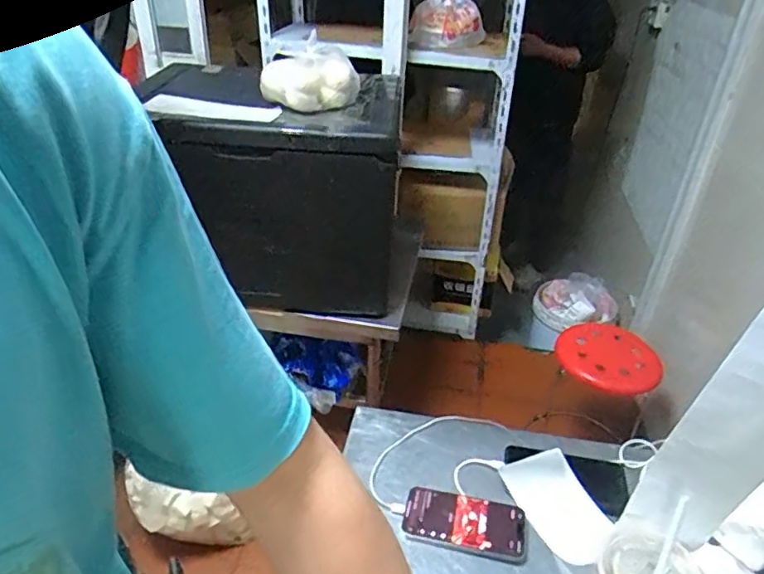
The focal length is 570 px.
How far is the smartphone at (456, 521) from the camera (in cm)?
69.9
